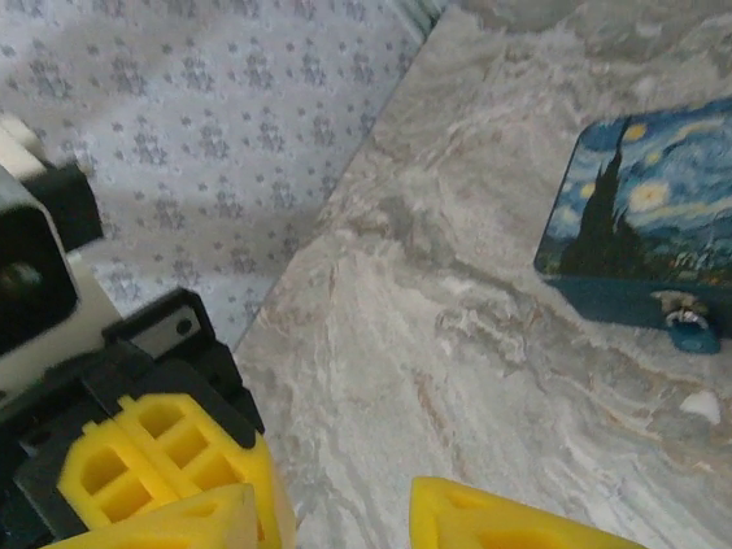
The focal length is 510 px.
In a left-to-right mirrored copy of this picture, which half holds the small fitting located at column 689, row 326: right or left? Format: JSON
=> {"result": "left"}
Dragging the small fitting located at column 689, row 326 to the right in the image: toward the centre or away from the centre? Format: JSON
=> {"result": "away from the centre"}
